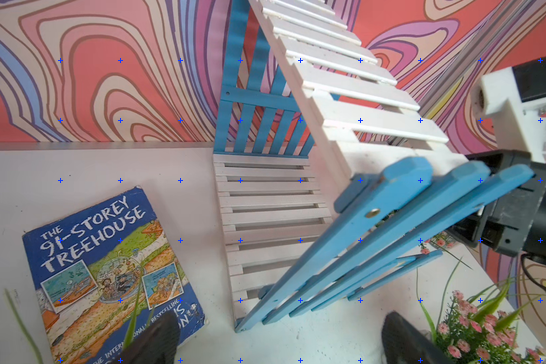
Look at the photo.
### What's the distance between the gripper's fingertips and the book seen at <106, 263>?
25.9 centimeters

